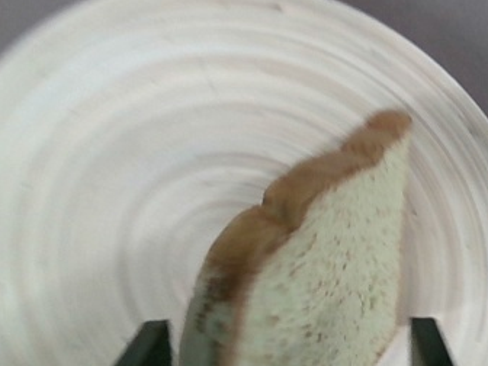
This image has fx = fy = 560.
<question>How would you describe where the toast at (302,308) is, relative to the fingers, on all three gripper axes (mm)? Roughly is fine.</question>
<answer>Right 4 mm, up 12 mm, back 5 mm.</answer>
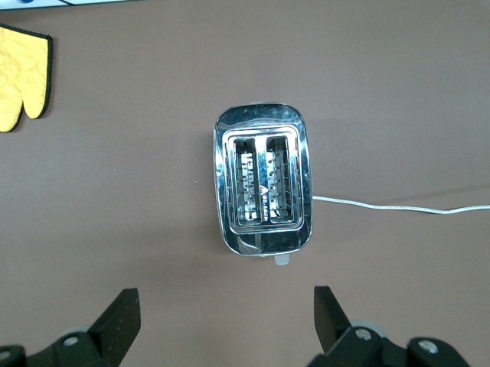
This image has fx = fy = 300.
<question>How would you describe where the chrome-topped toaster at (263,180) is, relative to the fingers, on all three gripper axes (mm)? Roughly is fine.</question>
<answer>Right 41 mm, up 30 mm, forward 321 mm.</answer>
